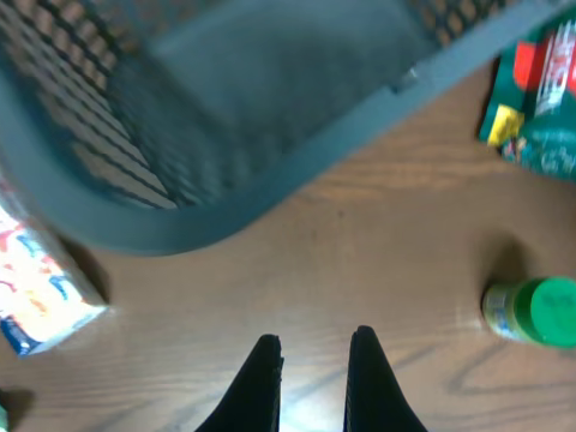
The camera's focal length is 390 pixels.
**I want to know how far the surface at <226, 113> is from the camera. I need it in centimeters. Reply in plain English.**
That's 43.5 centimetres.

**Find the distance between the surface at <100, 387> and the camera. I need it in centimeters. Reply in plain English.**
39.4 centimetres or so.

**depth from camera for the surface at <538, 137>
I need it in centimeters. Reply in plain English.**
It's about 43.2 centimetres away.

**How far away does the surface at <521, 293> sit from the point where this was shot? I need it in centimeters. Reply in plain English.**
38.7 centimetres, roughly.

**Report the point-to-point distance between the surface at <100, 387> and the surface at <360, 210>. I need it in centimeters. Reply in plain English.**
Close to 33.7 centimetres.

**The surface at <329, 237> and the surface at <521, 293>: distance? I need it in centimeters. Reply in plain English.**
Just about 20.2 centimetres.

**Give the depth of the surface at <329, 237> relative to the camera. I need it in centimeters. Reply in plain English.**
The surface at <329, 237> sits about 44.8 centimetres away.

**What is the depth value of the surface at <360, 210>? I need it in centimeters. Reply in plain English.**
The surface at <360, 210> sits about 45.7 centimetres away.

